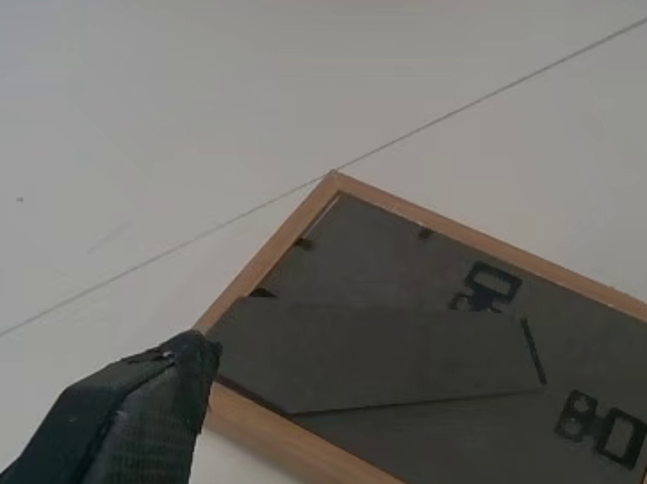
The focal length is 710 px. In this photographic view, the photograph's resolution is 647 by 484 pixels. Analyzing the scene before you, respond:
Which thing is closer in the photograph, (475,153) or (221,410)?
(221,410)

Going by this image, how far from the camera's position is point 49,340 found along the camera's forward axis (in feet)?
0.892

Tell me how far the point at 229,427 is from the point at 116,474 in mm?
155

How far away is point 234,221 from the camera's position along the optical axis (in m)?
0.312

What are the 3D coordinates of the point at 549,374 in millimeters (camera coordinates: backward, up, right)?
(-225, -44, 75)

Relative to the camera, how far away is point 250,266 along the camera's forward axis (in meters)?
0.258

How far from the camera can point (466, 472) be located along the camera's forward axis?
7.98 inches

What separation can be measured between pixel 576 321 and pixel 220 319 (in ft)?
0.403

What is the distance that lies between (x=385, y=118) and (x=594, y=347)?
0.547 feet

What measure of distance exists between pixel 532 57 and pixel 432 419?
0.247 meters

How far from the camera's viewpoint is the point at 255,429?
214 millimetres

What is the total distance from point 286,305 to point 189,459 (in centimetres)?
14.7

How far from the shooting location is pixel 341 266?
10.13 inches

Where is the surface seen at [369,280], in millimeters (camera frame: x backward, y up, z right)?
(-252, -14, 17)

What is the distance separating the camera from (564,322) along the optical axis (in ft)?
0.782

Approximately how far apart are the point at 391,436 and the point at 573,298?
87 millimetres

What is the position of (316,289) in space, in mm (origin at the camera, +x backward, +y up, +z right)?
(-250, -17, -2)

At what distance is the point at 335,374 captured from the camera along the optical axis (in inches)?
8.85

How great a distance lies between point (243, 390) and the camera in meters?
0.221

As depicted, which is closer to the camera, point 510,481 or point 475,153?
point 510,481
